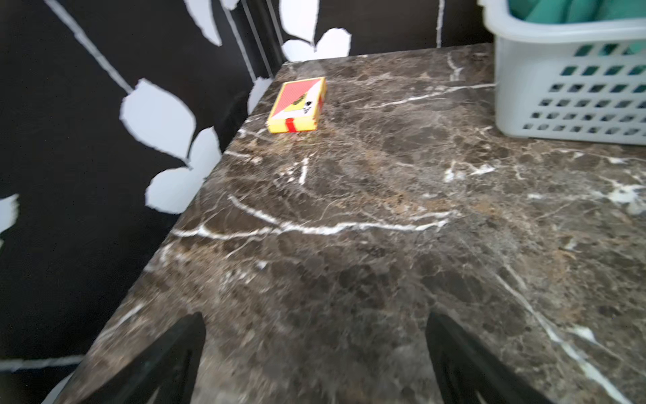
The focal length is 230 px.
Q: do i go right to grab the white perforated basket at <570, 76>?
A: Yes.
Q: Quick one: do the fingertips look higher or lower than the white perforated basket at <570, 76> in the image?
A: The fingertips are lower in the image.
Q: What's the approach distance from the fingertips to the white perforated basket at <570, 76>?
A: Still 11.2 cm.
